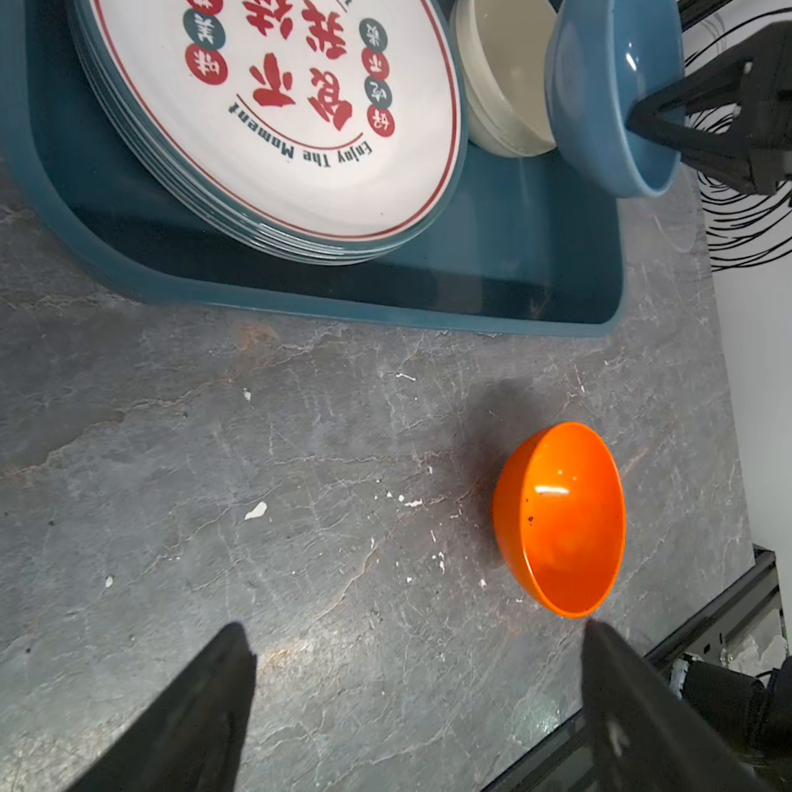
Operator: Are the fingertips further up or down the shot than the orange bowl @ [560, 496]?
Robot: down
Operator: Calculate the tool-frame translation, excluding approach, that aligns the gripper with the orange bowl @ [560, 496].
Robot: right: 4.2 inches, down: 5.9 inches
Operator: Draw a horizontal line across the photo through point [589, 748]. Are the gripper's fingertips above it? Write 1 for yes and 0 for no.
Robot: 1
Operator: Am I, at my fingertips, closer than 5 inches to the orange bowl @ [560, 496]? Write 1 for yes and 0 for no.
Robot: 0
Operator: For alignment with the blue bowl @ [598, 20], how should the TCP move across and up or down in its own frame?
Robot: right: 3.3 inches, up: 4.8 inches
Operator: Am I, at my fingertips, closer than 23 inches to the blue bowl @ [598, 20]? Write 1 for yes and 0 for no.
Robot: 1
